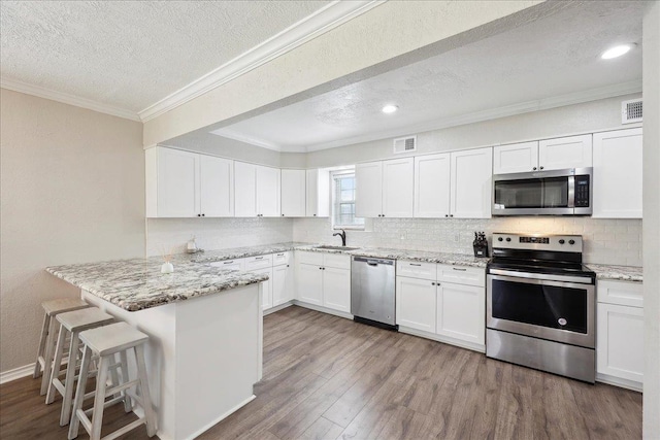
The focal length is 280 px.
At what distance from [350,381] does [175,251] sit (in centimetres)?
268

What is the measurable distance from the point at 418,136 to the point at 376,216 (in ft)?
4.02

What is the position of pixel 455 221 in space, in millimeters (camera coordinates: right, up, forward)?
(1630, -13, 3656)

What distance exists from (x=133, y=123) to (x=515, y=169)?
14.2ft

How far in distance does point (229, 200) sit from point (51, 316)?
2.14 metres

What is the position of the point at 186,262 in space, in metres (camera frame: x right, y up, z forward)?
(-1.61, -0.47, 3.15)

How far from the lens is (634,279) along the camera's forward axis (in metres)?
2.25

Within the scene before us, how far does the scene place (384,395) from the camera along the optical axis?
7.50 ft

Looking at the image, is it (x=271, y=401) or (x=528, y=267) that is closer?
(x=271, y=401)

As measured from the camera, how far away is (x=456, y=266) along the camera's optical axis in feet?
10.2

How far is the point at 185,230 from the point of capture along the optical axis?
3771 mm

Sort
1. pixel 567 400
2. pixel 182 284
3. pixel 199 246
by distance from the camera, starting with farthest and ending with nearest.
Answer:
pixel 199 246, pixel 567 400, pixel 182 284

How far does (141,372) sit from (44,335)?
148 cm

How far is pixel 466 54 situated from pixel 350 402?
109 inches

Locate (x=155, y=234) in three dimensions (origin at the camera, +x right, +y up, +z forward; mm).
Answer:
(-2144, -177, 3447)

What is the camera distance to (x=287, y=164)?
483 cm

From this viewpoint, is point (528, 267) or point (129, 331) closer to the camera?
point (129, 331)

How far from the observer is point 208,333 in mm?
1903

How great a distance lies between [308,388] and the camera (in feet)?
7.76

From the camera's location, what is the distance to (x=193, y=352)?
71.7 inches

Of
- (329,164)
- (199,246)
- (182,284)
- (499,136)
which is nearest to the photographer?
(182,284)

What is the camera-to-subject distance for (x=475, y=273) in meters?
2.99

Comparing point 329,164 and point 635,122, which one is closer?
point 635,122
